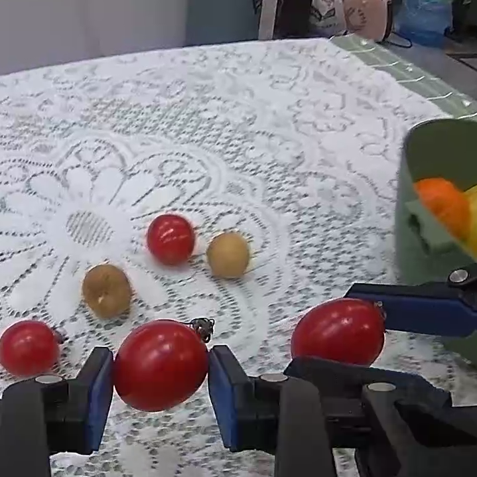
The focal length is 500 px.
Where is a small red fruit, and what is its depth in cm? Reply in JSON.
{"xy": [172, 236], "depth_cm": 28.6}
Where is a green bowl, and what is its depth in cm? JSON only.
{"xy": [463, 152], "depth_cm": 30.7}
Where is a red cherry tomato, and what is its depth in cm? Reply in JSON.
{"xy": [345, 329], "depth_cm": 16.0}
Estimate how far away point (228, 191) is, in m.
0.358
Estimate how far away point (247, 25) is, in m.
1.493
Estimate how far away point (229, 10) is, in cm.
144.1
